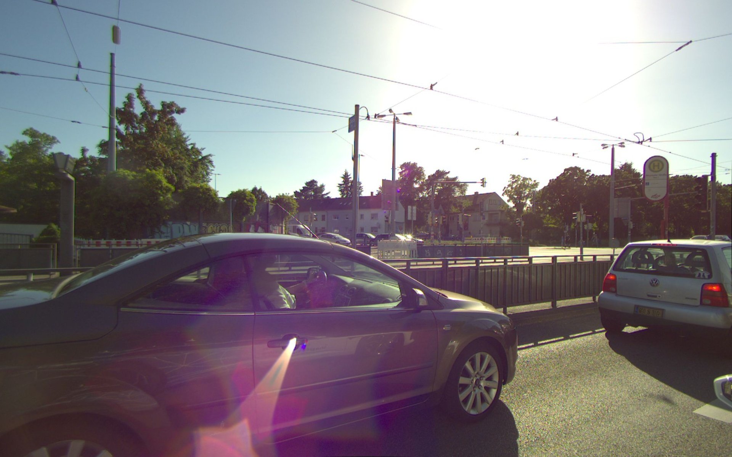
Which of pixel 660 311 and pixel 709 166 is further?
pixel 709 166

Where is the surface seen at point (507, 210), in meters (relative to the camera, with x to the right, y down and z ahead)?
(28.21, -4.15, 76.28)

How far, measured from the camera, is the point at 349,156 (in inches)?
202

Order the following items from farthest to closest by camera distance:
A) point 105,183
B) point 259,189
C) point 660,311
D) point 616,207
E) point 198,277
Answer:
point 616,207
point 259,189
point 105,183
point 660,311
point 198,277

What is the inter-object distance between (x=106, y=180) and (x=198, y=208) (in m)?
4.60

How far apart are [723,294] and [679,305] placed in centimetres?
47

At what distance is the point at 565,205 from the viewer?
66.4 meters

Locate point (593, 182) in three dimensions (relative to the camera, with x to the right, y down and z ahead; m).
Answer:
(37.84, -7.82, 63.15)

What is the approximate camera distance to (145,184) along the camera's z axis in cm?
2061

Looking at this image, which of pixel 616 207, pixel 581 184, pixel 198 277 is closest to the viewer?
pixel 198 277

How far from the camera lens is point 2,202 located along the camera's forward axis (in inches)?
1272

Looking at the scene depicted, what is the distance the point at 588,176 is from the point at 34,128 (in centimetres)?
8527

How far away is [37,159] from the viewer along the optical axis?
34485 millimetres

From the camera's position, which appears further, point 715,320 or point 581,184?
point 581,184

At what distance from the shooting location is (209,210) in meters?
23.0

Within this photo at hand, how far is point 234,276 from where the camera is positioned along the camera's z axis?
3046mm

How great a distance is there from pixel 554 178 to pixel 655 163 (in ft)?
209

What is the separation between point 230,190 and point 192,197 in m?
2.85

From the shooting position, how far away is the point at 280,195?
97.9 ft

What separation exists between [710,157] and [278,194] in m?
25.4

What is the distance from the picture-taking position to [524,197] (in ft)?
250

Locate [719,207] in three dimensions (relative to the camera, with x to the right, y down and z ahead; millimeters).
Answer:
(71944, -4704, 76922)

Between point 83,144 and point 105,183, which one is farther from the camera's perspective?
point 83,144
